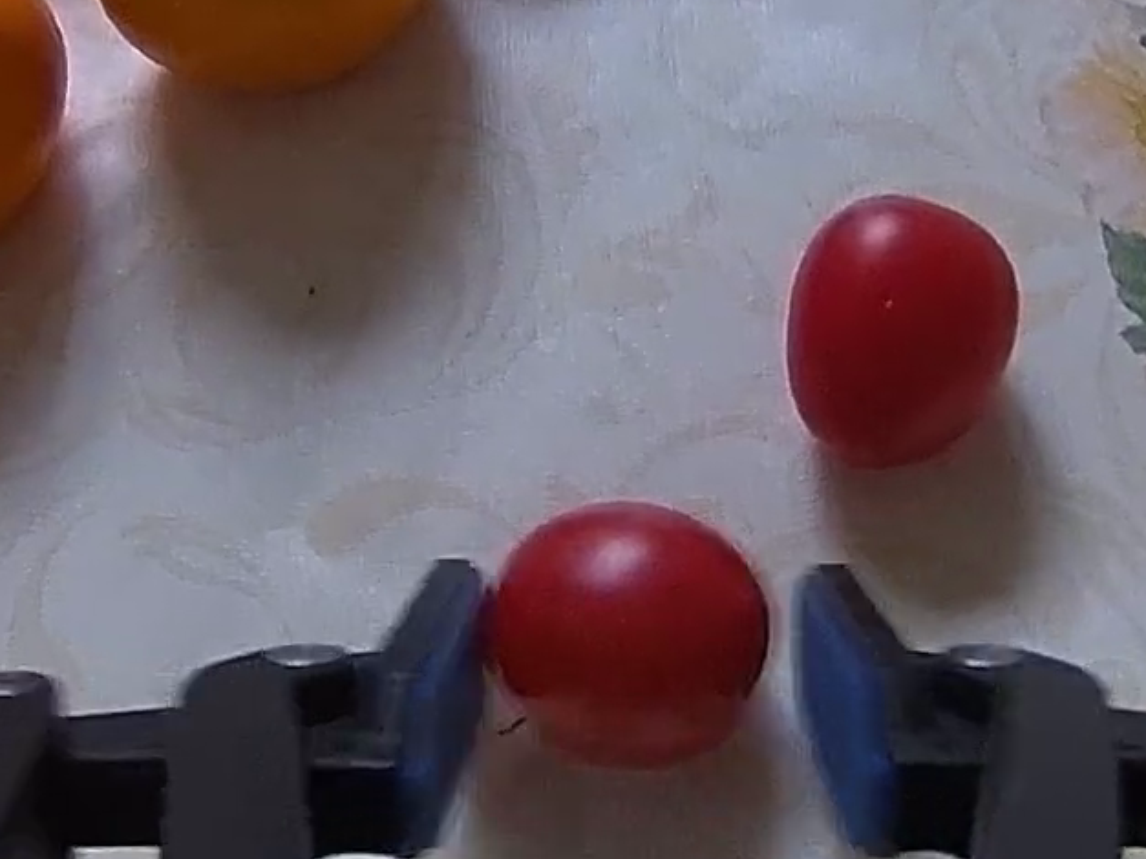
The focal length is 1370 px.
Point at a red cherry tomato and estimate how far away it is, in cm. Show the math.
Position in the image: (629, 622)
Edge pixels: (494, 591), (758, 679)
Span in the image = sqrt((758 - 494)**2 + (679 - 591)**2) = 278 px
Actual span ~ 2.8 cm
Distance from the camera = focal length * actual span / span in the image = 1370 * 2.8 / 278 = 13.8 cm
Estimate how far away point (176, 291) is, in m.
0.197
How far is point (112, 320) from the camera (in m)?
0.195
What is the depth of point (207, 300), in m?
0.196
